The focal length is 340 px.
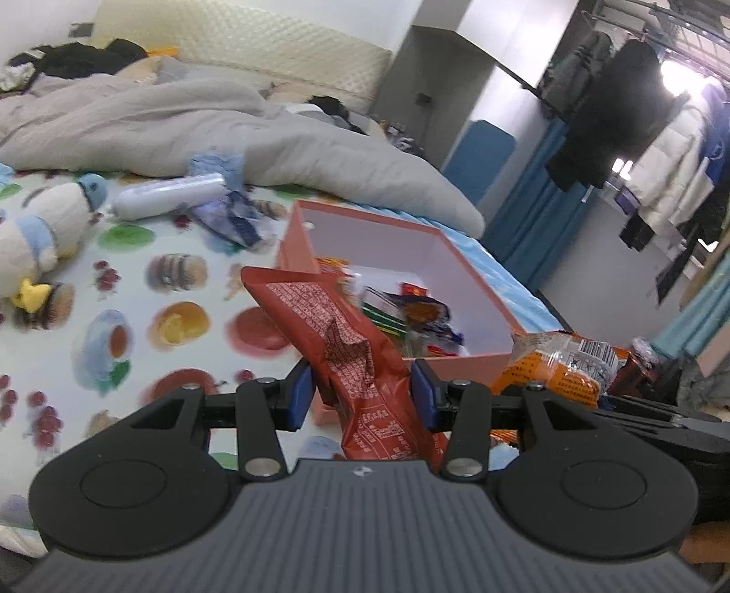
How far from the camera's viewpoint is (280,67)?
1.61m

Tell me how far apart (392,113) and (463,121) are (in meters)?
0.49

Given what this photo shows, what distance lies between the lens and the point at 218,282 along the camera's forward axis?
49.0 cm

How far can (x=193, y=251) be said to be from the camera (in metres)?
0.52

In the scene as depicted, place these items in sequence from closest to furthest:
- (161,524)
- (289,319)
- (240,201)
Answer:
(161,524)
(289,319)
(240,201)

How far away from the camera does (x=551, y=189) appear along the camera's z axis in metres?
2.08

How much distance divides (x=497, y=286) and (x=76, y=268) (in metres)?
0.92

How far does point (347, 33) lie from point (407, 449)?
7.268 feet

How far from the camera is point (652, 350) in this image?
1.28m

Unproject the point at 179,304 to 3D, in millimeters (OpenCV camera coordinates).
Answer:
(-258, 25, 426)

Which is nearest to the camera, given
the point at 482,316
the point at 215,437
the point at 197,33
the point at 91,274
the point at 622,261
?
the point at 215,437

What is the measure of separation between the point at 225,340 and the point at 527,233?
231.8cm

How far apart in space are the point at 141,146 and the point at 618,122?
5.425ft

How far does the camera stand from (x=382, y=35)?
173.1cm

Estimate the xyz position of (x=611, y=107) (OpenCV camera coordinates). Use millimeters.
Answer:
(1014, -737, 983)

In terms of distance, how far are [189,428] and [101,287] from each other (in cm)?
45.1

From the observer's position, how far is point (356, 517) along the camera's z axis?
0.153ft

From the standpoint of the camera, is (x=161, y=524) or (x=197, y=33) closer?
(x=161, y=524)

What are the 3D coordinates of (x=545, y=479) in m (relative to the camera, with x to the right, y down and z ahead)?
(0.034, 0.037, 0.050)

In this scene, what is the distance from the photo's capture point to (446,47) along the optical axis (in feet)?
5.87

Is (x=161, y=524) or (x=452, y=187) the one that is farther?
(x=452, y=187)

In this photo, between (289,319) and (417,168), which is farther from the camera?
(417,168)

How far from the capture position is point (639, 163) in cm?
86.9
